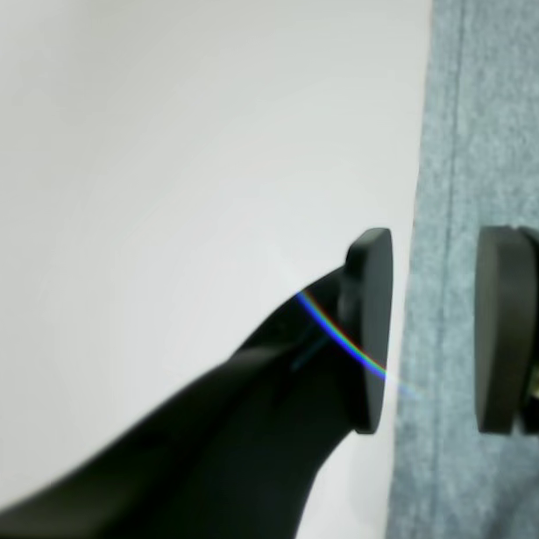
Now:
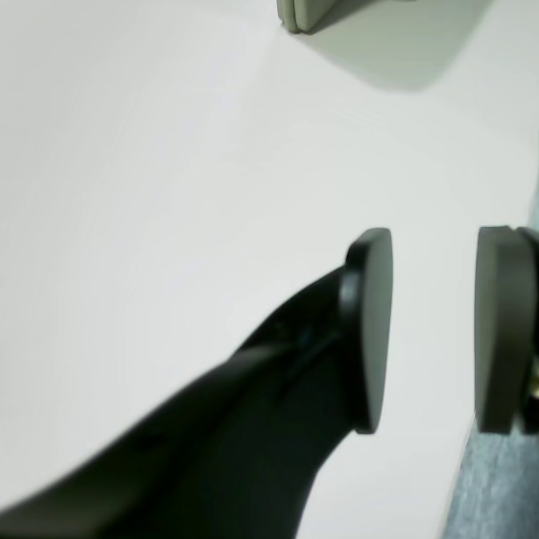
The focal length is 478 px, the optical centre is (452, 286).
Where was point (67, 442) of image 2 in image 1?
[20, 420]
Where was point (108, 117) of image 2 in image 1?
out of view
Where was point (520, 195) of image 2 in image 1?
[413, 9]
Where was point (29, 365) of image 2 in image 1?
out of view
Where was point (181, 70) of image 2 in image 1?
[9, 14]
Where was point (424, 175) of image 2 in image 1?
[297, 29]
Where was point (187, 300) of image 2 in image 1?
[86, 253]
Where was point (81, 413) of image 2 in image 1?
[23, 391]
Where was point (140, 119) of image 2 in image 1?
out of view
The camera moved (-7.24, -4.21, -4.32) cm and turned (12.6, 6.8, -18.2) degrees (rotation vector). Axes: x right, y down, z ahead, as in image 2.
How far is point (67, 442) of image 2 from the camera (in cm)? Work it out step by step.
In image 1: (20, 420)
Lens distortion: too large to triangulate
Estimated depth: about 25.2 cm
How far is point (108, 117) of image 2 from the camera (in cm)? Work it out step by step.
In image 1: out of view, so can't triangulate
Estimated depth: about 36.0 cm
